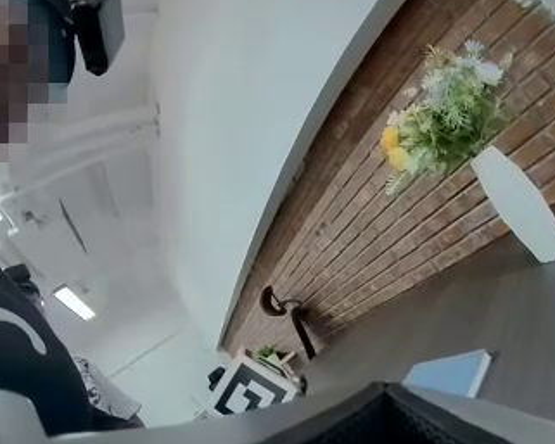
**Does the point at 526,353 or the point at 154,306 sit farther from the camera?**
As for the point at 526,353 and the point at 154,306, the farther away is the point at 154,306.

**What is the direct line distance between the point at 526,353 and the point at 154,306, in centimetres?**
Between the point at 526,353 and the point at 154,306, the distance is 528.3 cm.

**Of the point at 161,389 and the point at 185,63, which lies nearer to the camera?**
Between the point at 161,389 and the point at 185,63, the one that comes first in depth is the point at 185,63.

